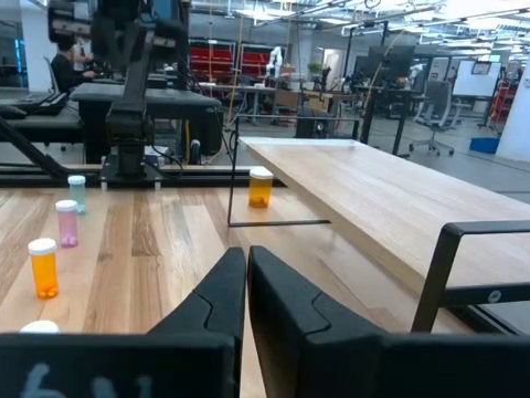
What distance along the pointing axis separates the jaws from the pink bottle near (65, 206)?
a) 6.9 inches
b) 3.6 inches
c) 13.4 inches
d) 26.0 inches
c
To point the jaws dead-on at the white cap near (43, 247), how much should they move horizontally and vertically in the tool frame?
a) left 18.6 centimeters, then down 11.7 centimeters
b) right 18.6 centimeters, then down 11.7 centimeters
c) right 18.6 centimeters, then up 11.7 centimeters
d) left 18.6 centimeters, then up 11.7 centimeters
a
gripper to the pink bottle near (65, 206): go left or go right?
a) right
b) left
b
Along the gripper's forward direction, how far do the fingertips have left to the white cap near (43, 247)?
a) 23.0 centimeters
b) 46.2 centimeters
a
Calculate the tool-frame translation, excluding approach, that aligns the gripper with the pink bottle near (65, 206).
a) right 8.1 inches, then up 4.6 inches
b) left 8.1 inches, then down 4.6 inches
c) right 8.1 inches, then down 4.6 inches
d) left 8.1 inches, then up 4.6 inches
b
